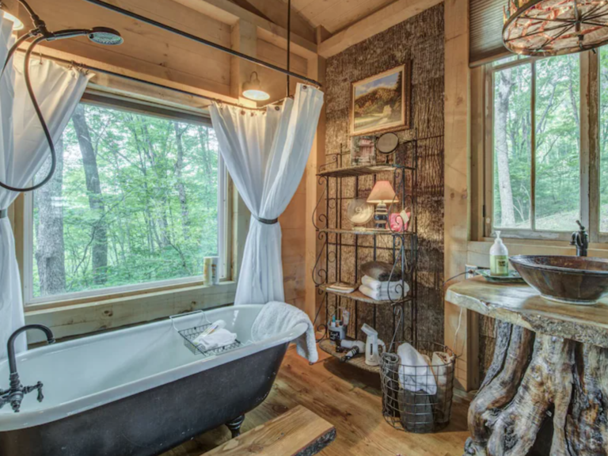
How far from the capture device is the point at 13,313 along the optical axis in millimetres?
1629

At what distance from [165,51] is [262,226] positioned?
4.41 ft

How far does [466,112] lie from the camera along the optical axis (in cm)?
196

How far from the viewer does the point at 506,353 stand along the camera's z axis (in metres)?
1.44

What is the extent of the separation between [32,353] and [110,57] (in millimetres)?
1695

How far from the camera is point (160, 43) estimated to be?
2320 mm

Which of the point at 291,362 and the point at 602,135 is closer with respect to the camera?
the point at 602,135

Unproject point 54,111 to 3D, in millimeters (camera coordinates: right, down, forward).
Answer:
(-1243, -587, 1795)

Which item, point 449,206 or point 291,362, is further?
point 291,362

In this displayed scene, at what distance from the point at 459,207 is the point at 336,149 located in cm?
121

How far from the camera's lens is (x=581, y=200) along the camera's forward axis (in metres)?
1.63

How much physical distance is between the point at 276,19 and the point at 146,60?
112 cm

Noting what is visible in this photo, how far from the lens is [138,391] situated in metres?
1.32

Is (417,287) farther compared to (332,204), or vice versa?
(332,204)

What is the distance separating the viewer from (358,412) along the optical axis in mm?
1915

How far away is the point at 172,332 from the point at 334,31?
2.66 meters

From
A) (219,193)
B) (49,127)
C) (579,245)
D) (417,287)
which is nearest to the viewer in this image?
(579,245)

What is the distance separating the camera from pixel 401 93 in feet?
7.67

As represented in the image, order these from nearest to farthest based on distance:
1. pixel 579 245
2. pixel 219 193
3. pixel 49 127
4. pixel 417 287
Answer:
pixel 579 245 < pixel 49 127 < pixel 417 287 < pixel 219 193

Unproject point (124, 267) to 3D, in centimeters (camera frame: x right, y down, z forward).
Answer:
(-118, 26, 233)

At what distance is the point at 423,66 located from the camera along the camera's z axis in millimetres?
2224

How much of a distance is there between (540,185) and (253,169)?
1860mm

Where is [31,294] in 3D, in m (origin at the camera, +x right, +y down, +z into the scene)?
(-1.52, 0.37, 2.02)
